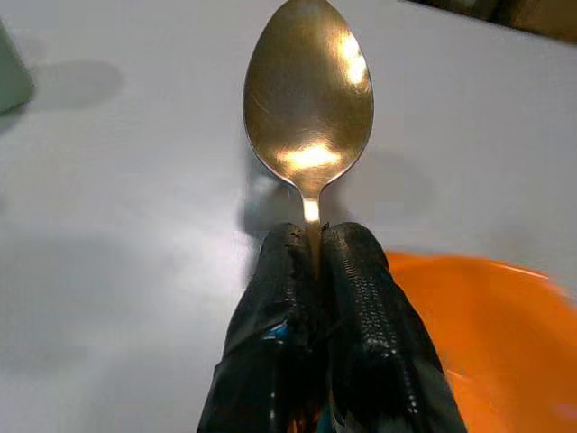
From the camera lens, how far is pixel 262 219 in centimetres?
28.4

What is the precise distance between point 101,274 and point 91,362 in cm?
5.8

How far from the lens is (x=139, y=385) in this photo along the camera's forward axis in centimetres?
21.4

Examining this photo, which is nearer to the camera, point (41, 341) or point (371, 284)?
point (371, 284)

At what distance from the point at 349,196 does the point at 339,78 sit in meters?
0.196

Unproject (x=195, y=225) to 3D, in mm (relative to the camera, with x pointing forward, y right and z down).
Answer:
(280, -69, 9)

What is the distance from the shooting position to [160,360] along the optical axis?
22.3 centimetres

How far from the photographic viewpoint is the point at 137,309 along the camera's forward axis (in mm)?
240

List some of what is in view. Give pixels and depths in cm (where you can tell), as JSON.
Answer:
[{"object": "orange bowl", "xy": [486, 352]}, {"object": "gold metal spoon", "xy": [309, 100], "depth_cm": 12.3}]

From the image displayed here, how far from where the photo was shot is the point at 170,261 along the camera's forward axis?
0.859 ft

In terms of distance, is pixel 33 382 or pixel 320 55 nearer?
pixel 320 55

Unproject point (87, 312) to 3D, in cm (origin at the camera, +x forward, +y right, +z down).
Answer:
(23.6, -12.7, 6.4)

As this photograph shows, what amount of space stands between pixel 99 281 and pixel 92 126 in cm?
15.8

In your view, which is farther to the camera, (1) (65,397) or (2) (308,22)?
(1) (65,397)

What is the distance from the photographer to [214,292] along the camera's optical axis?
251 millimetres

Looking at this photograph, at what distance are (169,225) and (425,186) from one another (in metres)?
0.223

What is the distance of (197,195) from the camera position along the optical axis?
29.6cm

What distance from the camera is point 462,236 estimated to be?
0.299m
